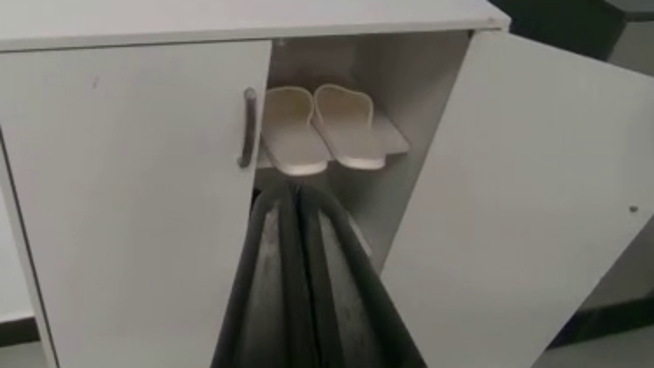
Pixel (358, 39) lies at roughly 869 millimeters from the camera.
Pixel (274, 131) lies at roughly 696 millimeters from the camera.
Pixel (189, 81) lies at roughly 489 millimeters from the camera.
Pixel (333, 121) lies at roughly 741 millimeters from the camera.
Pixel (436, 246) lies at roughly 768 millimeters from the camera.
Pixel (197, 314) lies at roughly 710 millimeters from the camera.
